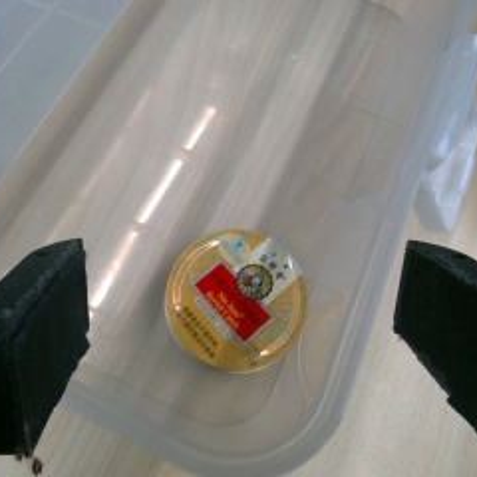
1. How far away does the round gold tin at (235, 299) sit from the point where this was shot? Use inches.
8.1 in
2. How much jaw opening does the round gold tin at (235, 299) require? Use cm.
6.8 cm
